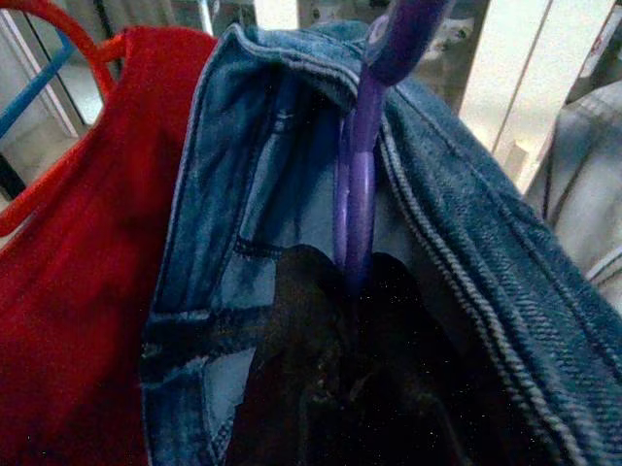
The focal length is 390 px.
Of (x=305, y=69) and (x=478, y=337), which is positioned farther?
(x=305, y=69)

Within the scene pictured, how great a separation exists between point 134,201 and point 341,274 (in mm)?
105

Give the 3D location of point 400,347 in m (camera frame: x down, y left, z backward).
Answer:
(0.019, -0.015, -0.064)

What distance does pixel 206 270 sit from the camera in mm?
147

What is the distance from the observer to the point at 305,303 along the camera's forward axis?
0.069 metres

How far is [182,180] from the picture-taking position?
0.419 ft

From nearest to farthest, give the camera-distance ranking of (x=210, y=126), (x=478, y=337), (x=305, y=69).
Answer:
(x=478, y=337)
(x=305, y=69)
(x=210, y=126)

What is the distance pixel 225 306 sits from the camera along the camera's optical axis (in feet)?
0.504

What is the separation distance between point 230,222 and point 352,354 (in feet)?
0.291

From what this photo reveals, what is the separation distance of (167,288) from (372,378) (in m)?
0.105

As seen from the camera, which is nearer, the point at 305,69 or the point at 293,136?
the point at 305,69

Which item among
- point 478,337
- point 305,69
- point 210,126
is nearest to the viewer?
point 478,337

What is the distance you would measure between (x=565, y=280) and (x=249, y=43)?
0.282ft

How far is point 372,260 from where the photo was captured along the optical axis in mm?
83

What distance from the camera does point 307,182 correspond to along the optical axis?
0.135 metres

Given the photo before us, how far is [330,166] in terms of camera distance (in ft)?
0.412

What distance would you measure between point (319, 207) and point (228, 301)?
2.13 inches

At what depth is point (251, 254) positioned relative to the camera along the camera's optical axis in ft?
0.487

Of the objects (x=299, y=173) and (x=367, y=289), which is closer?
(x=367, y=289)

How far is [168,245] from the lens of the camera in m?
0.139

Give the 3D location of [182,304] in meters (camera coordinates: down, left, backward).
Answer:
(0.029, 0.049, -0.150)

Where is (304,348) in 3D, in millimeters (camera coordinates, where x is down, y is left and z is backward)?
(19, 1, -62)

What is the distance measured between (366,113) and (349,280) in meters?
0.033
